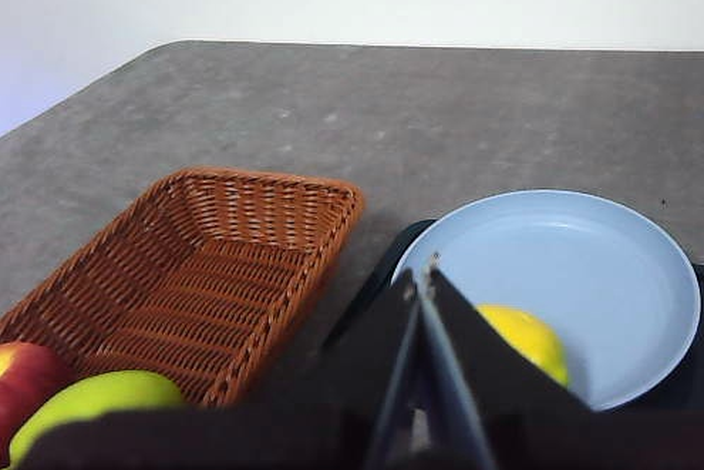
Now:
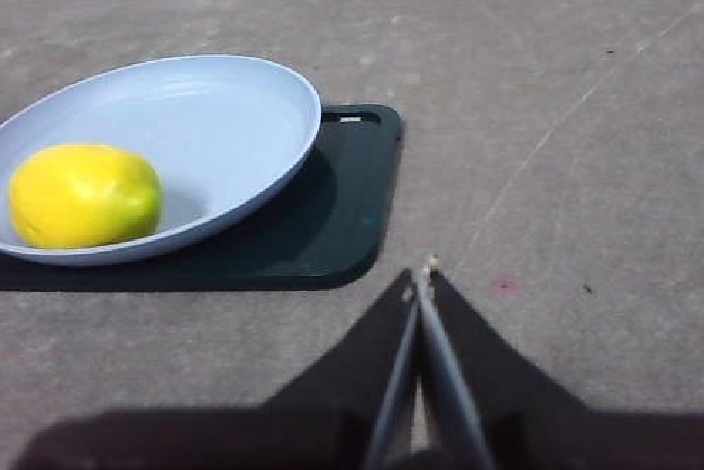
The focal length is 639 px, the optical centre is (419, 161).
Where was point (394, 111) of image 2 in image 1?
out of view
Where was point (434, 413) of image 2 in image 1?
on the gripper
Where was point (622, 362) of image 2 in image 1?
out of view
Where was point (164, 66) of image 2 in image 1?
[535, 198]
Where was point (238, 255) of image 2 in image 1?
hidden
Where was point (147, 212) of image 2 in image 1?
hidden
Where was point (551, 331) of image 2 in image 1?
out of view
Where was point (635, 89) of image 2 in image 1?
out of view
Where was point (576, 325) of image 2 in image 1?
out of view
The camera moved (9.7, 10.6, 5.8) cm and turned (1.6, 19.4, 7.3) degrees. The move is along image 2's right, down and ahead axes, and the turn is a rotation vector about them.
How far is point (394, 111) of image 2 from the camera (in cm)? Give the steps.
In image 1: out of view, so can't triangulate
Depth by eye ≈ 41.2 cm
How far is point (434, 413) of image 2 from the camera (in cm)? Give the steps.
In image 1: it moves with the camera, so can't triangulate
Depth by eye ≈ 11.0 cm
